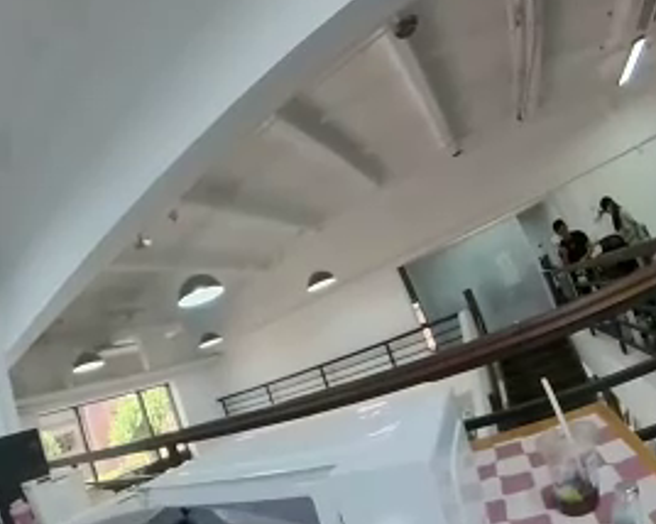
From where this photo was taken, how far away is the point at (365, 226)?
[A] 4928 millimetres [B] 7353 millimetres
B
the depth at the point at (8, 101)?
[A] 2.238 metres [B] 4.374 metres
A
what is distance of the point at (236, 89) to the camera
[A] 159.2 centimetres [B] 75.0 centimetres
A
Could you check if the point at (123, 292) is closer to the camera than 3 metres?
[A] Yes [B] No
B
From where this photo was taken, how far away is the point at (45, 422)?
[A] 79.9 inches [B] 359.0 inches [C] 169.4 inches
C
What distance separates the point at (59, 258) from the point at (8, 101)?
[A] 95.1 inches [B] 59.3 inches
B
